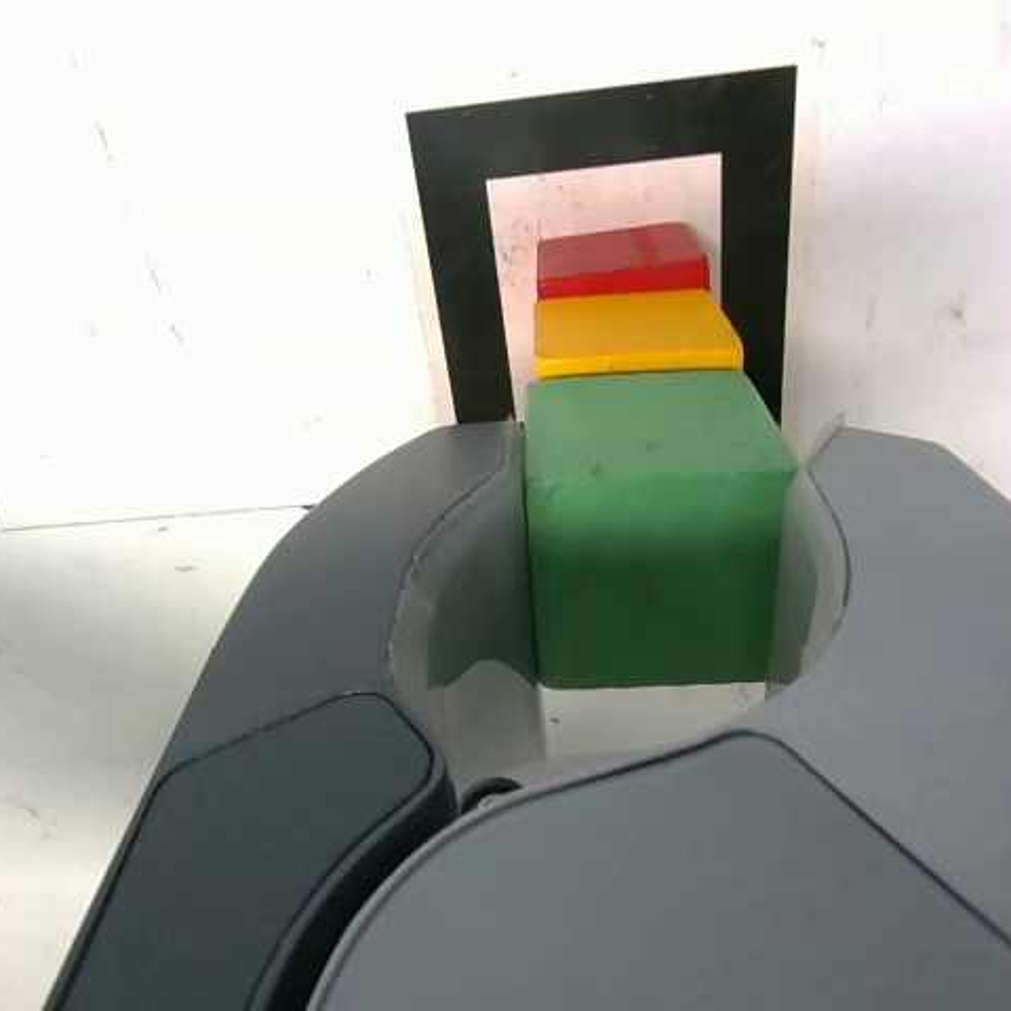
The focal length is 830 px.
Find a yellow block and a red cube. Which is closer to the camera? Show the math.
Yellow block: at (658, 331), depth ≈ 16.3 cm
Red cube: at (651, 258), depth ≈ 19.4 cm
Compare the depths: 16.3 < 19.4
Closer: yellow block
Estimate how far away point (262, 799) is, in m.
0.067
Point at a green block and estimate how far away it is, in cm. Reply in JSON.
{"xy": [694, 567], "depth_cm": 11.4}
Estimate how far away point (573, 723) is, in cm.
31.3
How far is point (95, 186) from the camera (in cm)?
21.8
